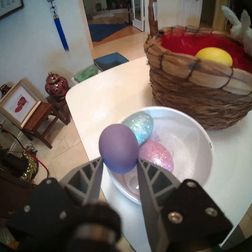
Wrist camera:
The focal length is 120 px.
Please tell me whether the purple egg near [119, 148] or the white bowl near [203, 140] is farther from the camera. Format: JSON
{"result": "white bowl"}
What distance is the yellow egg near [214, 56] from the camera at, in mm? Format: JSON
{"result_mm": 144}
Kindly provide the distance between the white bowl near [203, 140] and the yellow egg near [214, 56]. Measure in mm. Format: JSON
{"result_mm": 113}
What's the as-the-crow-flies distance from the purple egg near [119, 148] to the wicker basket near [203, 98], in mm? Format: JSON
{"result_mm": 136}
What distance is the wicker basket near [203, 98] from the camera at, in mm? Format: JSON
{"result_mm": 162}
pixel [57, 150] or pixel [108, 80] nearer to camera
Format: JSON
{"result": "pixel [108, 80]"}
